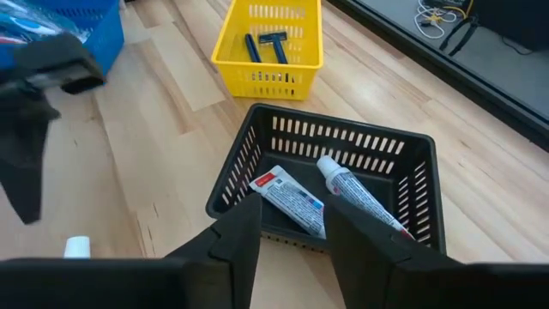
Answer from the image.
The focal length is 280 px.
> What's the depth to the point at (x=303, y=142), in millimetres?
257 millimetres, roughly.
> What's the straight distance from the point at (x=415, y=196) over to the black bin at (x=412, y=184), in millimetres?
That's roughly 13 millimetres.
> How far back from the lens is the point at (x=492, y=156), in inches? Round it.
The point at (x=492, y=156) sits about 11 inches away.
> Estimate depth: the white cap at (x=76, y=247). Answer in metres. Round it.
0.21 metres.
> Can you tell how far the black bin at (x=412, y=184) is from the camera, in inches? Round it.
Somewhere near 9 inches.
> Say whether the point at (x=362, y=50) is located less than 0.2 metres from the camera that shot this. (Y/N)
N
